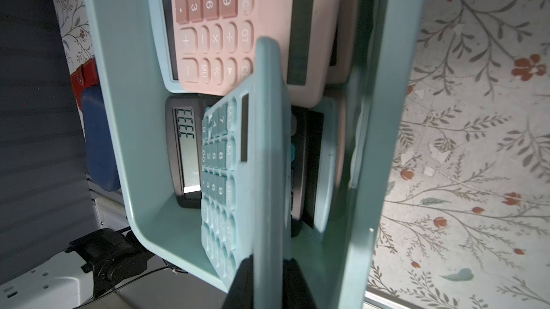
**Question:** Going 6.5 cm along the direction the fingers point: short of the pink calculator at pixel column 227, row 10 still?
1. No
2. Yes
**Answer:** 2

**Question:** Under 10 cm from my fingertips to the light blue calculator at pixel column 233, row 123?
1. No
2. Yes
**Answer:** 2

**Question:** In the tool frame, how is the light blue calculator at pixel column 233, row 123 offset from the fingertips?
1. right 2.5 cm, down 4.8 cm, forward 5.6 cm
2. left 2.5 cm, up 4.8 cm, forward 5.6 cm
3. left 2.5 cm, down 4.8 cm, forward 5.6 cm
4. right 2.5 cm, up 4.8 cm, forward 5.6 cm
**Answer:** 2

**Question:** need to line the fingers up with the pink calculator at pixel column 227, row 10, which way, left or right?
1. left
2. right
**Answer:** 1

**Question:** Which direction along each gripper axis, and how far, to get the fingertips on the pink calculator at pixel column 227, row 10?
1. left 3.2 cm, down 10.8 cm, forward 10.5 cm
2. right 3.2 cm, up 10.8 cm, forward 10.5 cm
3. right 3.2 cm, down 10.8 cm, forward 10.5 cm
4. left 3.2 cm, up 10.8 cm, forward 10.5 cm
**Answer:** 4

